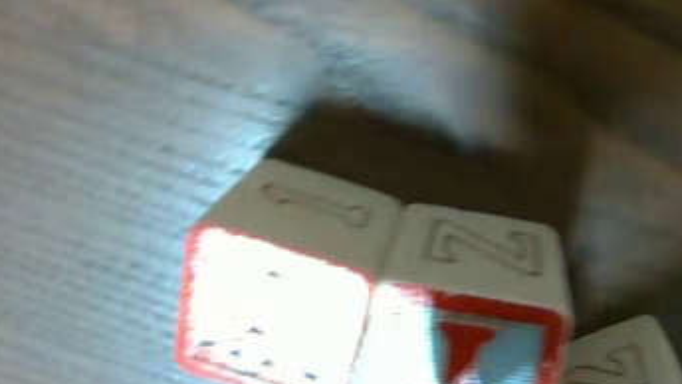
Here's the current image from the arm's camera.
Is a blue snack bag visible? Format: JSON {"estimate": false}
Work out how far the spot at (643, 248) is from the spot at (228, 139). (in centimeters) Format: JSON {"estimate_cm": 8}
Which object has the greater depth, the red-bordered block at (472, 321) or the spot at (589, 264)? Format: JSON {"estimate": "spot at (589, 264)"}
